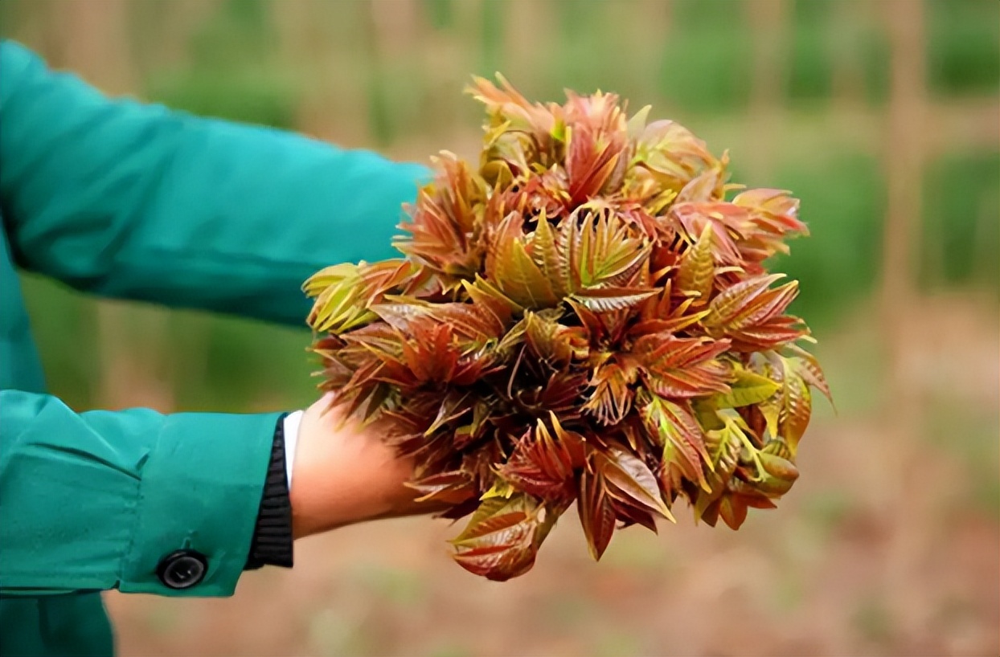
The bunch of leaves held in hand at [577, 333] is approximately 30.6 centimeters in width.
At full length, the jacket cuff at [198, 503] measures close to 12.1 centimeters.
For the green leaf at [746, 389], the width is 2.5 centimeters.
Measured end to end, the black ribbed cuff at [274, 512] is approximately 9.6 centimeters.
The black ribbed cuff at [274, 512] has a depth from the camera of 82.6 centimeters.
